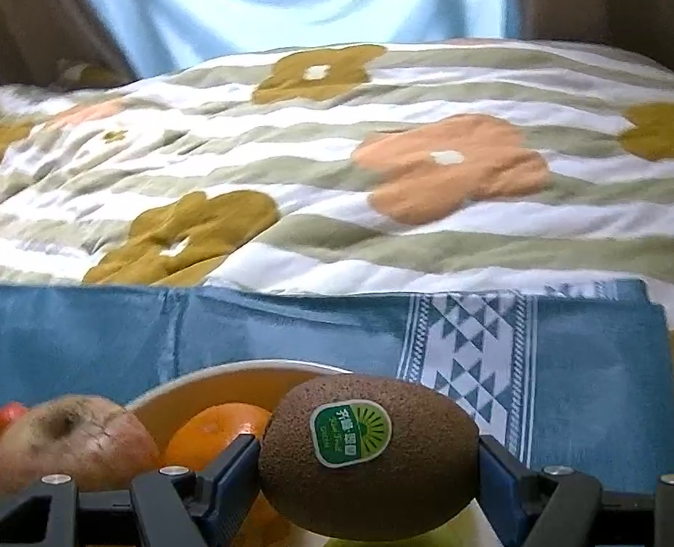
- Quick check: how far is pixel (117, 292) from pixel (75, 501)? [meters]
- 0.318 meters
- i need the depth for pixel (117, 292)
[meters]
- 0.373 meters
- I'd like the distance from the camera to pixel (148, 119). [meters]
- 1.109 meters
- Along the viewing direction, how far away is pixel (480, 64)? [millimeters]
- 979 millimeters
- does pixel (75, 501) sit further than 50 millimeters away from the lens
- yep
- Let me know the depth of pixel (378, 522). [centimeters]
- 11.6 centimeters
